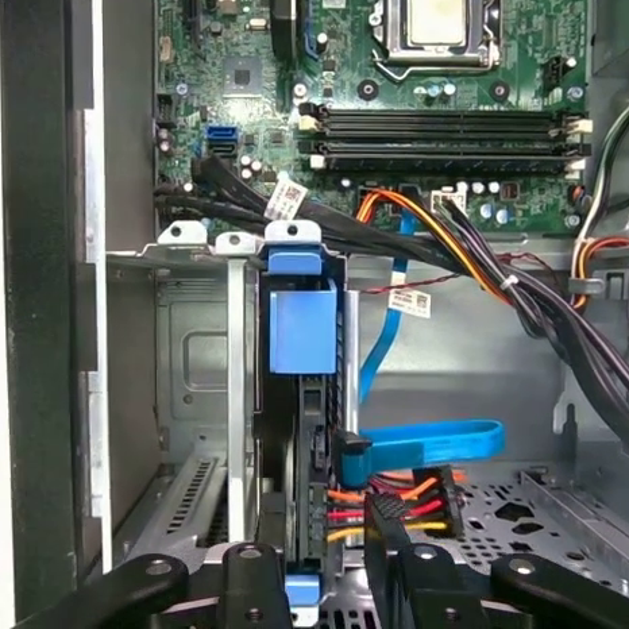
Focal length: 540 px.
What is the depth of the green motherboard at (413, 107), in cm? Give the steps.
Real size ≈ 24.3 cm
Edges: (158, 107), (585, 107)
Apparent size = 585 - 158 = 427 px
Distance = focal length × real size / apparent size = 540 × 24.3 / 427 = 30.7 cm
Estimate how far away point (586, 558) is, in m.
0.234
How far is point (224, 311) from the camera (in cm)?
32.3
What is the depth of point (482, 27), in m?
0.300
